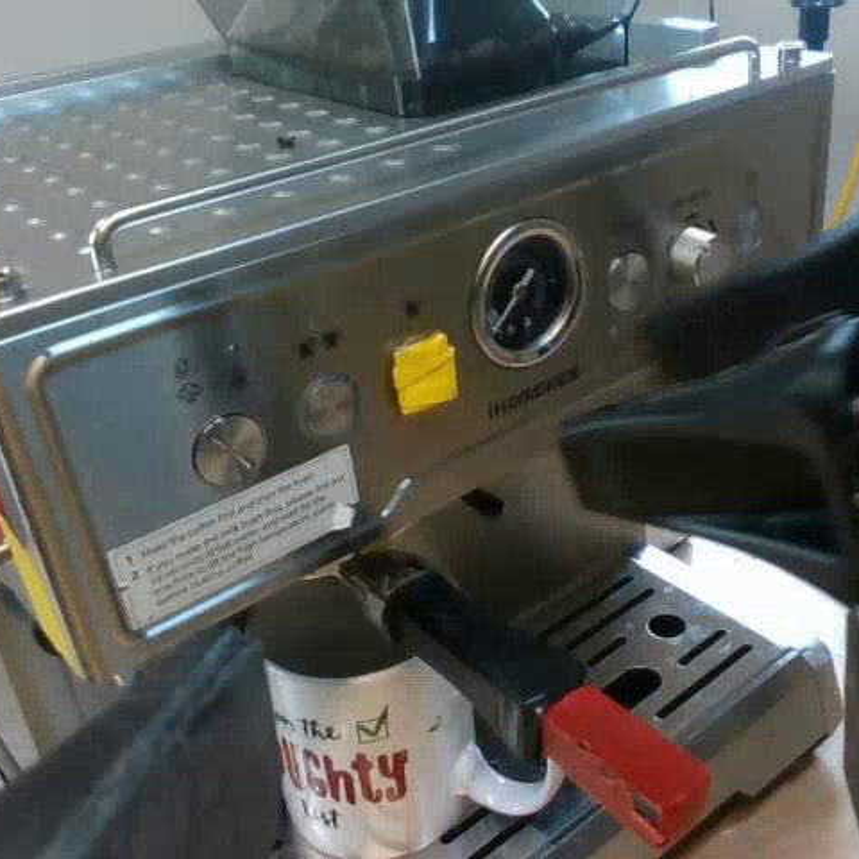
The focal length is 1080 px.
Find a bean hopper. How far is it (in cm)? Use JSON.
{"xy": [412, 45], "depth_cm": 34.6}
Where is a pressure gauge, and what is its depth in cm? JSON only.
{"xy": [525, 292], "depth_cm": 33.2}
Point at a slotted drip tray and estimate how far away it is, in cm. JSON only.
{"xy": [698, 654], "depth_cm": 51.8}
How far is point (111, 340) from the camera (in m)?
0.247
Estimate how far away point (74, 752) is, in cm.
9.0
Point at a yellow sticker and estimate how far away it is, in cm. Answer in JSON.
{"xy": [425, 373], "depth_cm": 30.9}
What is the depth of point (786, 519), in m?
0.200
